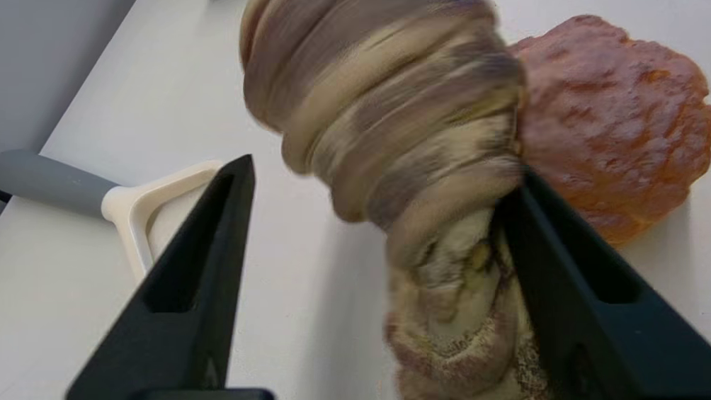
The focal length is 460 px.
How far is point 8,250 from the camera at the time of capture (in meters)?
0.23

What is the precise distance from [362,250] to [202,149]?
105 millimetres

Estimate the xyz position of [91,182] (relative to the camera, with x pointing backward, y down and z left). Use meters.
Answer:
(-0.220, -0.009, 0.130)

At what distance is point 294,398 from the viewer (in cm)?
16.2

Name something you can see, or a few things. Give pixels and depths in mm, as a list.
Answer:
- bread (399, 140): 92 mm

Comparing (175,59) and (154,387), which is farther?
(175,59)

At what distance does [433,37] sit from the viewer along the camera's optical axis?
91 millimetres

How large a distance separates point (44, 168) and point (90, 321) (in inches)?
3.45

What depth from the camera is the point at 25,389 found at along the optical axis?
192mm

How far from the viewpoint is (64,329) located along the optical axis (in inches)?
7.92

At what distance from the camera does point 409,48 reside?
9.1cm

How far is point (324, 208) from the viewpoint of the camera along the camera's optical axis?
0.20 metres

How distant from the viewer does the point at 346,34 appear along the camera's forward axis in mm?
91

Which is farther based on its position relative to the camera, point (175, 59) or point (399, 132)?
point (175, 59)

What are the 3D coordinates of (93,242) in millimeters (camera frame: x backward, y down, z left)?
(-221, 21, 129)

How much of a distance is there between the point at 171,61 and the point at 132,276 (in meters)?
0.14

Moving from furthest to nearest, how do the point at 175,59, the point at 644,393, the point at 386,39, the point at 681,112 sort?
the point at 175,59 → the point at 681,112 → the point at 386,39 → the point at 644,393

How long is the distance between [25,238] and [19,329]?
5.2 cm
